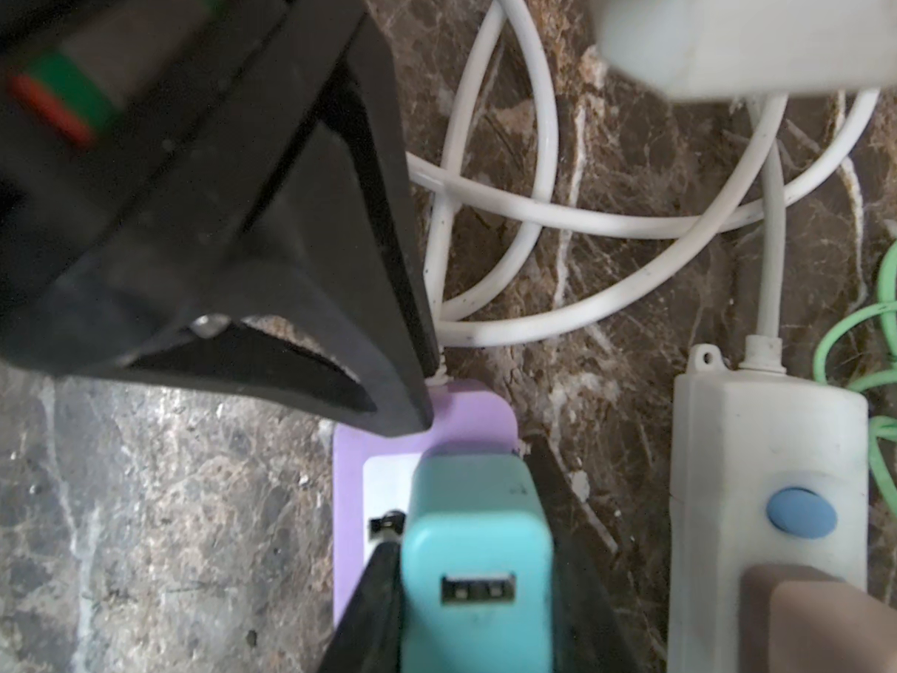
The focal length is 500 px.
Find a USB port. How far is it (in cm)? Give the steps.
Pixel: (466, 590)
Edge pixels: (440, 591), (514, 588)
Size in the image = sqrt((514 - 440)^2 + (591 - 588)^2) = 74 px
Real size: about 1.2 cm
Depth = focal length * real size / size in the image = 500 * 1.2 / 74 = 8.1 cm
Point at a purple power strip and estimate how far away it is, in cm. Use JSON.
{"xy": [476, 427], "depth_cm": 13.3}
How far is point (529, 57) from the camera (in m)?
0.168
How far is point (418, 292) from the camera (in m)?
0.111
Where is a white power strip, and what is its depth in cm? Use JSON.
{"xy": [767, 433], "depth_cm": 14.8}
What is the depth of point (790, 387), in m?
0.150
